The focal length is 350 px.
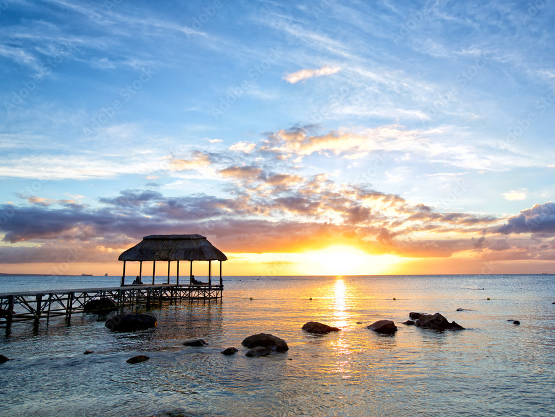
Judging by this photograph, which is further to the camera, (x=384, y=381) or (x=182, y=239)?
(x=182, y=239)

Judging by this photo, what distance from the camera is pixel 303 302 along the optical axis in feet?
168

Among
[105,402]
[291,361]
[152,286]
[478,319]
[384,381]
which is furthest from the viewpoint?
[152,286]

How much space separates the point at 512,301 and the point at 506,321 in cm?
2585

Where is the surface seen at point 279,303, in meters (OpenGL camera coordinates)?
(0.27, -13.12, -48.57)

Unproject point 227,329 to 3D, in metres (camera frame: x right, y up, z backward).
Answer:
(-3.52, -8.60, -25.05)

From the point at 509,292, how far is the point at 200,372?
76245 mm

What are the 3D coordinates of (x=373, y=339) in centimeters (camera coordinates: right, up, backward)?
(602, -826, -2217)

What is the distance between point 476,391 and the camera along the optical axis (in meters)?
12.3

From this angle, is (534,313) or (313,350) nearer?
(313,350)

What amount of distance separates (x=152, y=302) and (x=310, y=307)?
20866 millimetres

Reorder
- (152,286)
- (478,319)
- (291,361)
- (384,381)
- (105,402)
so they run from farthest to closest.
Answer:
1. (152,286)
2. (478,319)
3. (291,361)
4. (384,381)
5. (105,402)

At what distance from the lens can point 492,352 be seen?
1822 centimetres

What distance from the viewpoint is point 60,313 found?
33.1 meters

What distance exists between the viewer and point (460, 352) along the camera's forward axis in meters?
18.1

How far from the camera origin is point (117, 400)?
36.9 ft

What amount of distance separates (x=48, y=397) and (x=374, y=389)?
10.9 metres

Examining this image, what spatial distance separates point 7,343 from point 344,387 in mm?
19273

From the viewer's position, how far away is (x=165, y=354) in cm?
1727

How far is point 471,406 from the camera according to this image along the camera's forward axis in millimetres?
10919

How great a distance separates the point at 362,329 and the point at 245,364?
1289 cm

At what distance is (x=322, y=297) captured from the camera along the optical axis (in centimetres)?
6079

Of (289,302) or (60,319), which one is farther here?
(289,302)
